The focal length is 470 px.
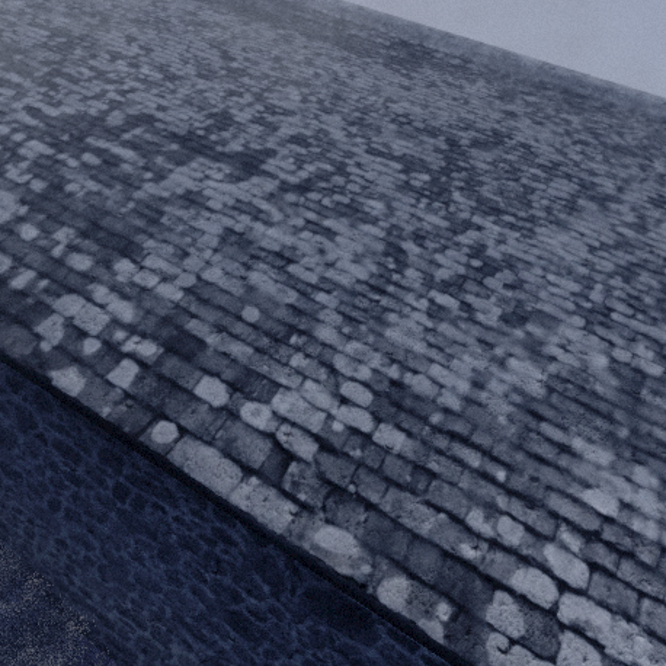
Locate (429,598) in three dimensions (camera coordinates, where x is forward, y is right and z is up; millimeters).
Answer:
(3776, 772, -2158)

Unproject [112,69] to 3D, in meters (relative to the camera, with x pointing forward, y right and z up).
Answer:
(7.90, -3.81, 4.53)

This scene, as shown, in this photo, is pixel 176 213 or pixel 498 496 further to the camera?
pixel 176 213

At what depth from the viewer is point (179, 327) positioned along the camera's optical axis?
16.3 feet

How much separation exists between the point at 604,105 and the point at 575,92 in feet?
1.72

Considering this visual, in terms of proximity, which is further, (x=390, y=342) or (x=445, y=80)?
(x=445, y=80)

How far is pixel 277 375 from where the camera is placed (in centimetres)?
477

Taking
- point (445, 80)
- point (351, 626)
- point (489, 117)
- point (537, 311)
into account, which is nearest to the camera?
point (351, 626)

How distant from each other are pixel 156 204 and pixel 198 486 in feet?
12.3

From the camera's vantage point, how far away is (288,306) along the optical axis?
527 centimetres

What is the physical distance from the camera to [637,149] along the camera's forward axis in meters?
7.69

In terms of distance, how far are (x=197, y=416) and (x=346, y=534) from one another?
178cm

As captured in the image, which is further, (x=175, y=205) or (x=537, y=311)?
(x=175, y=205)

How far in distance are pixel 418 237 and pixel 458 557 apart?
147 inches

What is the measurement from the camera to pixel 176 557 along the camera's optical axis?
4540 mm

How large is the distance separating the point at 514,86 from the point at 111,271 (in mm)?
7511

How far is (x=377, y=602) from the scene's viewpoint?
3.73 meters

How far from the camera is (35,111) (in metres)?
6.98

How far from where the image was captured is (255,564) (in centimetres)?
427

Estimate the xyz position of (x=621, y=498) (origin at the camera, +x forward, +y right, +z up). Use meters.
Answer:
(4.42, 2.62, -1.52)

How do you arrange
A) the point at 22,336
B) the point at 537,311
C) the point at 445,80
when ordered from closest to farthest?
1. the point at 22,336
2. the point at 537,311
3. the point at 445,80

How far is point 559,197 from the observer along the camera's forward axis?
22.3 ft

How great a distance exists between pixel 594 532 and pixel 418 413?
179 cm
